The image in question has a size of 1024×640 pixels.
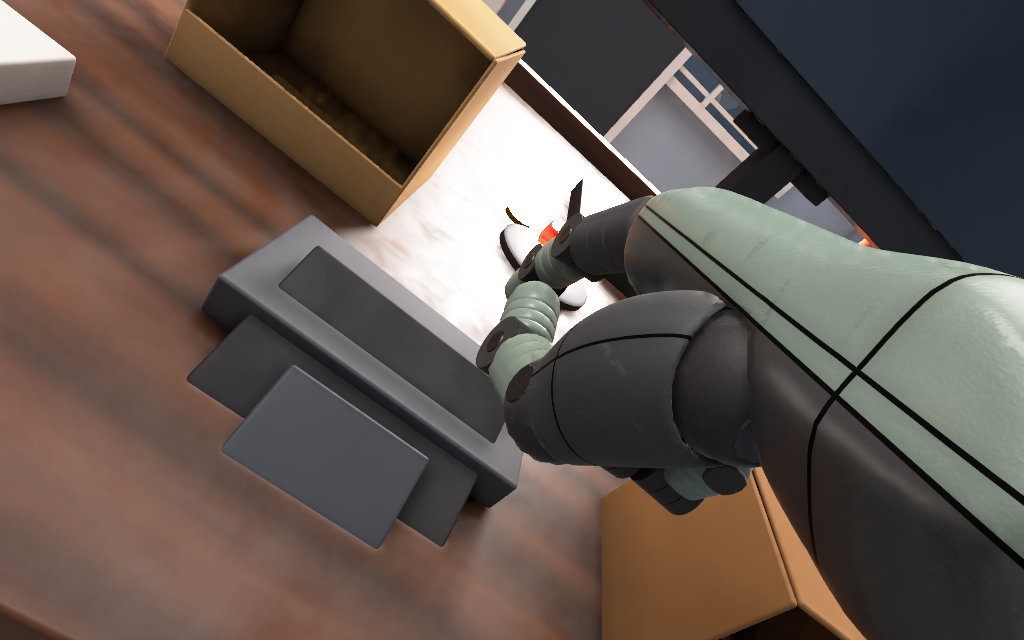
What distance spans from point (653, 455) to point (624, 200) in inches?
44.11

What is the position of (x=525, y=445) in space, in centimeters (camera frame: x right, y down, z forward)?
(0.3, 3.2, 13.4)

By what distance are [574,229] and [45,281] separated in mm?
212

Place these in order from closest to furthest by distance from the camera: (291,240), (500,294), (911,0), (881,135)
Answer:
(291,240), (500,294), (911,0), (881,135)

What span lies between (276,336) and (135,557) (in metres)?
0.10

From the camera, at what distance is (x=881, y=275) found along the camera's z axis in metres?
0.07

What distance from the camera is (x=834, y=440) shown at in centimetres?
6.5

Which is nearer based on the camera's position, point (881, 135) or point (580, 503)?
point (580, 503)

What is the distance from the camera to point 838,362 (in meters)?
0.07

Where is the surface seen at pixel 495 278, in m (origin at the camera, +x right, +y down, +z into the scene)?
(-0.015, -0.038, 0.479)

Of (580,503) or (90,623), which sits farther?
(580,503)

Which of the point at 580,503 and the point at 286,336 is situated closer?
the point at 286,336

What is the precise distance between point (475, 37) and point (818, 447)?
0.33 metres

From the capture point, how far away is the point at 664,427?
3.68 inches

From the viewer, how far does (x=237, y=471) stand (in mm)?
210

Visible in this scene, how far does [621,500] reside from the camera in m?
0.34

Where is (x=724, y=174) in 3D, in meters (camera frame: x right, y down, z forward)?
(1.204, -0.825, 2.952)

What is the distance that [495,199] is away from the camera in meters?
0.61

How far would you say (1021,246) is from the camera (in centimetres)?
67.4

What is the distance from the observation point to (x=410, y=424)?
26.4 centimetres

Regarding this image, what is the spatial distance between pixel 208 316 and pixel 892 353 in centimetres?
26.6

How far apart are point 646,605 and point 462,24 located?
1.157 feet

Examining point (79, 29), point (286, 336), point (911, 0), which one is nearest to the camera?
point (286, 336)
